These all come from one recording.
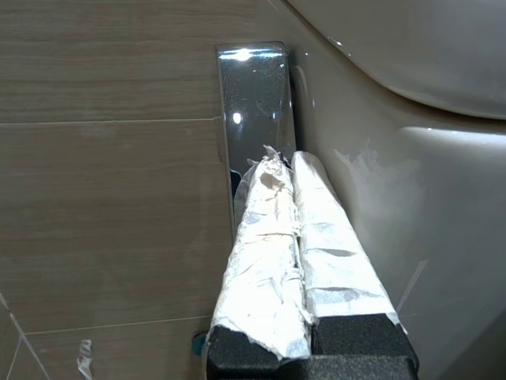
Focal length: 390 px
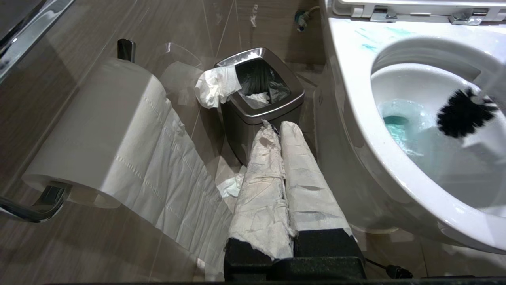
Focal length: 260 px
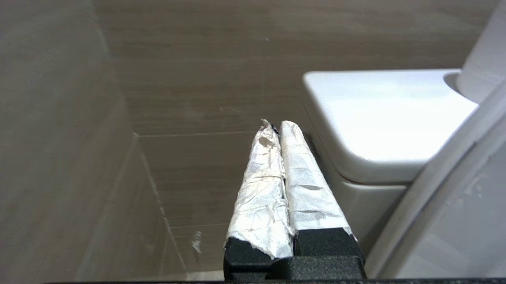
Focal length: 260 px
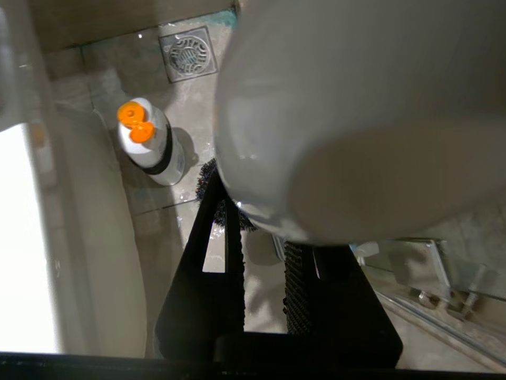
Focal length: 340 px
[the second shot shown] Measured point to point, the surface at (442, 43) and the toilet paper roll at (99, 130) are 65.1 cm apart.
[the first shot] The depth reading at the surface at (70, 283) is 44.0 cm.
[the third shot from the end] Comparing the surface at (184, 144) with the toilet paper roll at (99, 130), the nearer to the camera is the toilet paper roll at (99, 130).
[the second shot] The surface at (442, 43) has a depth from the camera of 52.8 cm.
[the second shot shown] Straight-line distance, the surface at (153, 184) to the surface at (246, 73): 55.7 cm.
